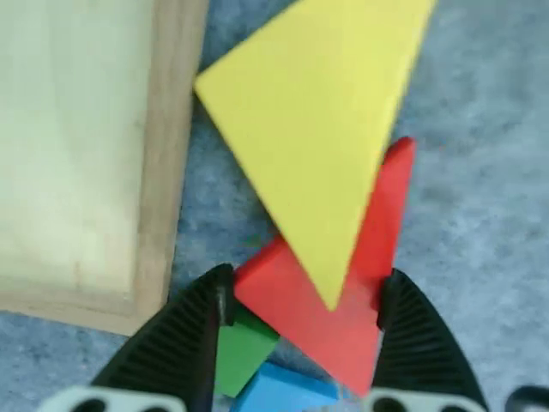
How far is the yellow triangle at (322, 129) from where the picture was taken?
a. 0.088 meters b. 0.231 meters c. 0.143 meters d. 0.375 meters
a. 0.088 meters
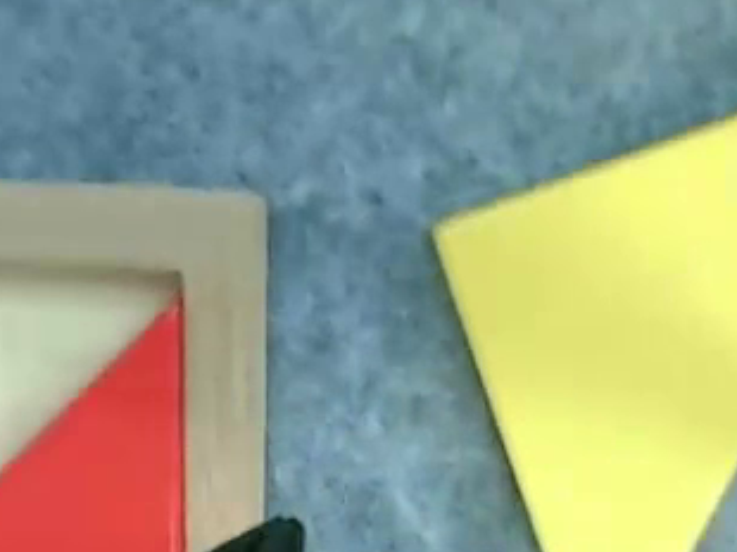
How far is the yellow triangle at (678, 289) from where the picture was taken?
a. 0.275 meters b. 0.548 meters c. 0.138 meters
c. 0.138 meters
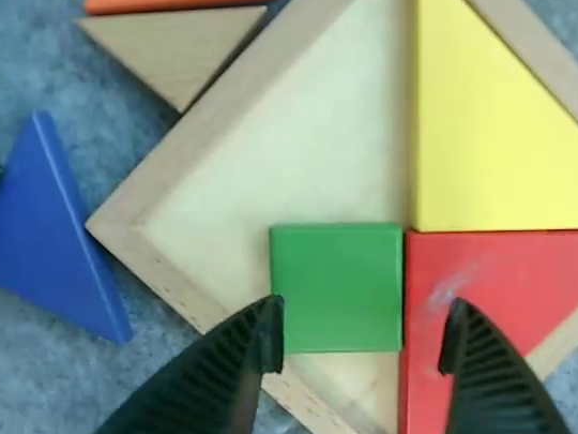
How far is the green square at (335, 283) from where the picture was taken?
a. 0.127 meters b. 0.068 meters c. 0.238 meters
a. 0.127 meters
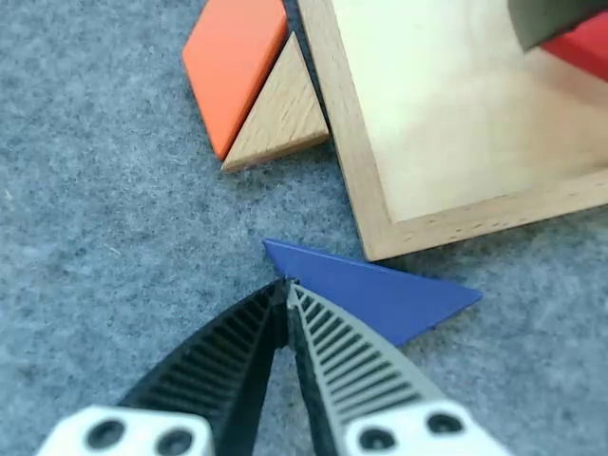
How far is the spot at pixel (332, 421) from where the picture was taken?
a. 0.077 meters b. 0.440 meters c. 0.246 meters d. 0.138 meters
a. 0.077 meters
